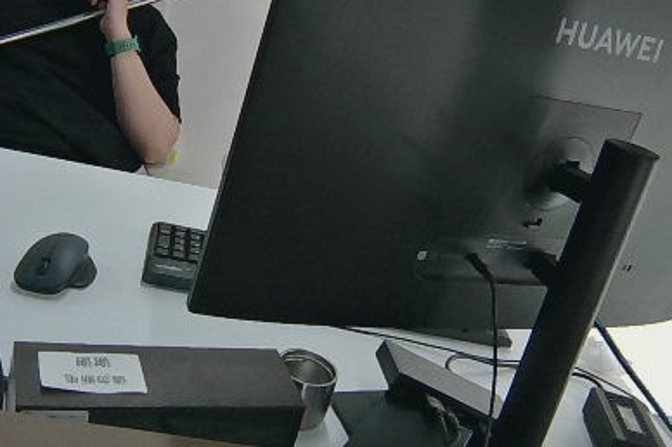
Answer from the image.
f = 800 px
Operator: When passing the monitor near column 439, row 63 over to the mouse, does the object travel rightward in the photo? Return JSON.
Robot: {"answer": "no"}
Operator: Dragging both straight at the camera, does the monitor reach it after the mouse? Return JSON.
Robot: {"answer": "no"}
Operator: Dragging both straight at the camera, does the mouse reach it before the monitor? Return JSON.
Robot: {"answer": "no"}
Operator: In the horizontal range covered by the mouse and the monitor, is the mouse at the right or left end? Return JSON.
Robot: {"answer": "left"}
